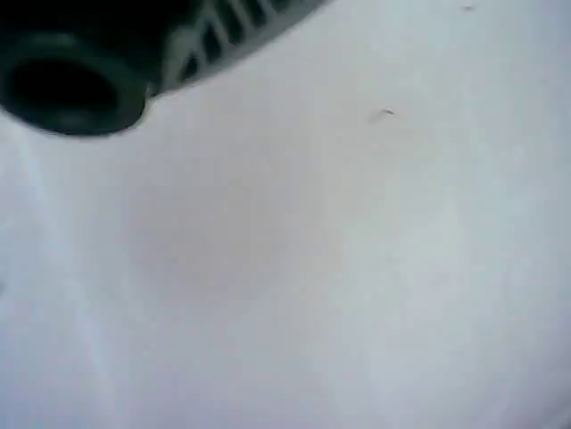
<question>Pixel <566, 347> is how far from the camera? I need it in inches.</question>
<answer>About 7.9 in.</answer>
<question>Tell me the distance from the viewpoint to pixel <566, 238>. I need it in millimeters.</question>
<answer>About 199 mm.</answer>
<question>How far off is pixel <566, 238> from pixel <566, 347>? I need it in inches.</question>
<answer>About 2.2 in.</answer>
